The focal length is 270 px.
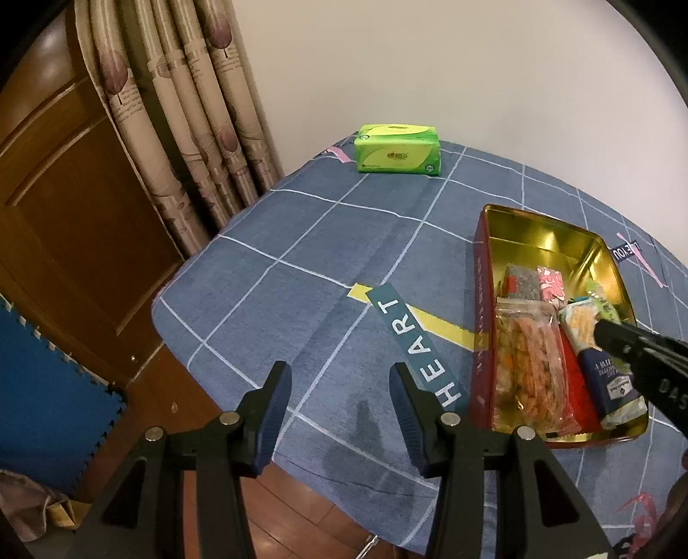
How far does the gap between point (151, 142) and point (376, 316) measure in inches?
26.94

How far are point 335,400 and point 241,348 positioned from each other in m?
0.10

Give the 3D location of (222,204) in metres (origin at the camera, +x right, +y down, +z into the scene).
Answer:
(-0.365, -0.288, 0.733)

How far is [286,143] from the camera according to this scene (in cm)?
72.5

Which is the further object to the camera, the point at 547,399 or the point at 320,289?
the point at 320,289

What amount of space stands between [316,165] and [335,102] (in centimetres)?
26.2

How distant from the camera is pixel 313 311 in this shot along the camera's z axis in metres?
0.25

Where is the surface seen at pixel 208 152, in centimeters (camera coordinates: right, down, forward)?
(-37.5, -41.3, 60.6)

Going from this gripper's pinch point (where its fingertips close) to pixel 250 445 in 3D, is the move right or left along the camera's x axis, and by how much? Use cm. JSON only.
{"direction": "left", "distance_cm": 2.6}

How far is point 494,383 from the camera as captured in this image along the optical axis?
0.14 meters

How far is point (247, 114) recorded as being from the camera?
62.5cm

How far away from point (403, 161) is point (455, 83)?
0.24 meters

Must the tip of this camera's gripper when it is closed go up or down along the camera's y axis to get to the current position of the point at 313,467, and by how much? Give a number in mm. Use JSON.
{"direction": "down", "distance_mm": 90}

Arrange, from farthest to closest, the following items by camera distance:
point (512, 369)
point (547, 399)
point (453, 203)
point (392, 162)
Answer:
point (392, 162) → point (453, 203) → point (512, 369) → point (547, 399)

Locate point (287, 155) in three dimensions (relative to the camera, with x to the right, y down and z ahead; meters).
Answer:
(-0.170, -0.463, 0.767)

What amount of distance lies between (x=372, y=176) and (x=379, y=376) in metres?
0.32

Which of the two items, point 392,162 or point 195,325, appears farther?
point 392,162

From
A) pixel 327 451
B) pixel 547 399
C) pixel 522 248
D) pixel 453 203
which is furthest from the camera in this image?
pixel 453 203

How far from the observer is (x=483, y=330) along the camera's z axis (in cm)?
18.2

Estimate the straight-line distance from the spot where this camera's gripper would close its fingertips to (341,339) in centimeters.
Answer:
9.3

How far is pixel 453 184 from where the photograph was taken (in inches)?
13.75

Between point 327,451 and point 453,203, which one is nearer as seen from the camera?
point 327,451

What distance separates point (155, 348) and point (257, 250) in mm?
856

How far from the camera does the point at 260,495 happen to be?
0.55 metres

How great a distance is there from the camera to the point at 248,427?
72 mm

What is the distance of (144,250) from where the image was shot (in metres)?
0.63

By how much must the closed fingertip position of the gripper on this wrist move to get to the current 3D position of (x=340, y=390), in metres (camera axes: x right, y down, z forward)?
(0.001, 0.038, 0.067)
